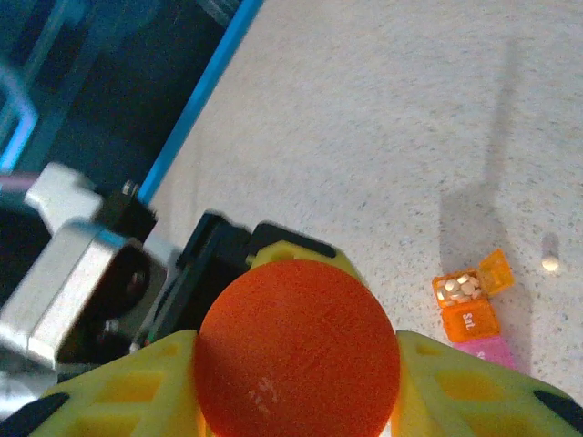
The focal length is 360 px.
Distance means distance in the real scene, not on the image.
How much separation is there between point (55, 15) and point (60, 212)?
57.1 centimetres

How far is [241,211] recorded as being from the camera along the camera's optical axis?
51.5cm

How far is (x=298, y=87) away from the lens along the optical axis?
1.708 feet

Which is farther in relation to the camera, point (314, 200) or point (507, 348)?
point (314, 200)

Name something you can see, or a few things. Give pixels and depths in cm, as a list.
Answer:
- containers (472,313): 29.0 cm
- round orange cap (295,350): 7.6 cm

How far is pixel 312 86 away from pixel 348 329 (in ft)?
1.56

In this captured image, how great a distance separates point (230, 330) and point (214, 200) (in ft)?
1.62

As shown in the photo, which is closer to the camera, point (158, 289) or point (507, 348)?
point (158, 289)

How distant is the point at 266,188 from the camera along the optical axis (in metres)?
0.50

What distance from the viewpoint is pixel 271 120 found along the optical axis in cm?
53.4

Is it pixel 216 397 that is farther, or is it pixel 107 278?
pixel 107 278

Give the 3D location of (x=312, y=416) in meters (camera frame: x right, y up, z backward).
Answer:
(0.004, -0.039, -0.070)

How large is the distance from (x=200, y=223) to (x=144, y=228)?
4.7 cm

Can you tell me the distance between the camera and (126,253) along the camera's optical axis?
113 mm

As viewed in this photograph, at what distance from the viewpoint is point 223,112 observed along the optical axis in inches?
24.12

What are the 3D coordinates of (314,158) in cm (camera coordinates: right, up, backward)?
(2.8, 8.2, -46.4)

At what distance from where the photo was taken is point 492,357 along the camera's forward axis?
0.27 meters

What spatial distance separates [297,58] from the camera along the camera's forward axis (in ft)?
1.77
